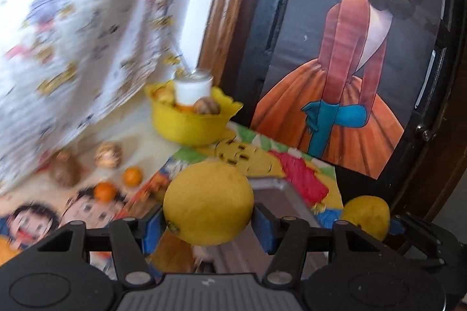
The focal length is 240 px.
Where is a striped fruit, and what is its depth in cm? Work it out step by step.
Location: (108, 155)
Opposite edges: (108, 141), (108, 170)
Apparent span = 170 - 141 = 29 px
Actual span ≈ 4.9 cm
Distance from the camera = focal length · actual span / apparent span = 240 · 4.9 / 29 = 40.6 cm
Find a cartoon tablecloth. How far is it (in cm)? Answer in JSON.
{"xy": [28, 216], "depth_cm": 25.7}
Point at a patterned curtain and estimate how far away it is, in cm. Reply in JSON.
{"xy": [44, 38], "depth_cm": 20.5}
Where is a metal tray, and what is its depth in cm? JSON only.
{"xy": [285, 200], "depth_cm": 43.0}
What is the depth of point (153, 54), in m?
0.48
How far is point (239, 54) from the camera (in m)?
0.79
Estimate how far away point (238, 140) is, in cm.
61.4
